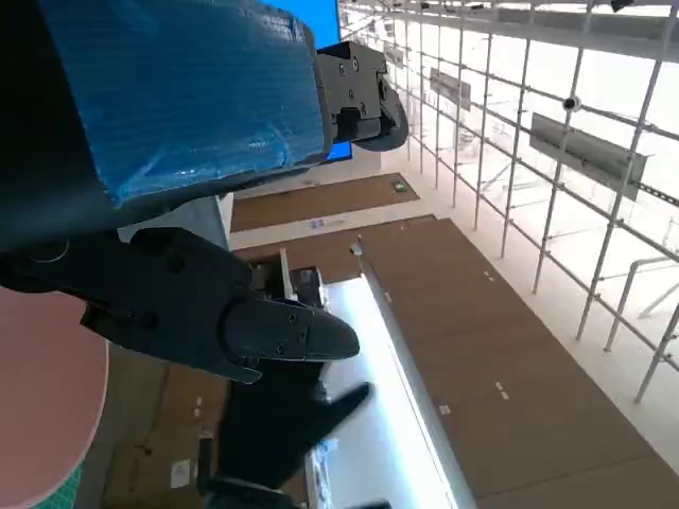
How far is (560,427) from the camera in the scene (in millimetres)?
2169

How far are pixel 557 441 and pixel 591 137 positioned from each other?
193.4 cm

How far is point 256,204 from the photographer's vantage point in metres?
4.95

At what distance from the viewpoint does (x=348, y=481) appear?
2.37m

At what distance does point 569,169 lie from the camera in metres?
3.06

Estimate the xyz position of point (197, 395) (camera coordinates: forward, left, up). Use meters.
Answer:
(2.675, 0.906, -0.891)

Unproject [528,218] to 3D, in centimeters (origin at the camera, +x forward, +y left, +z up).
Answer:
(361.1, -166.2, 33.3)

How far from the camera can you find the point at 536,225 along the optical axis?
11.539ft

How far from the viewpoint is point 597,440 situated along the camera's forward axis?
6.863ft

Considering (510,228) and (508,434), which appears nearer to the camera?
(508,434)

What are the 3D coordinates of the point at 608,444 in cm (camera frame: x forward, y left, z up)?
(207.1, -136.0, -94.5)

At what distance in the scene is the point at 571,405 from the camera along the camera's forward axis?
7.444 feet

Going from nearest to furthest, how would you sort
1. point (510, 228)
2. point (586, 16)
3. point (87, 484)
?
point (87, 484)
point (586, 16)
point (510, 228)

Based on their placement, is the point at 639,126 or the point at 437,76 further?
the point at 437,76

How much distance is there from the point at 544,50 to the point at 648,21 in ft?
2.97

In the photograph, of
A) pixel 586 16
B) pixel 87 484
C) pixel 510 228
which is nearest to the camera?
pixel 87 484

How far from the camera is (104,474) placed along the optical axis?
78.52 inches

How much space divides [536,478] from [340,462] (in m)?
1.07

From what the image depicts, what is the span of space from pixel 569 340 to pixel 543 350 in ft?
1.22

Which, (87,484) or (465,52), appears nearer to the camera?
(87,484)

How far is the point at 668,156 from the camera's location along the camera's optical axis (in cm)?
229.3

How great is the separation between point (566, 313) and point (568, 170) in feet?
3.51

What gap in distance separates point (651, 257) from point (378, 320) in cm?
188.3
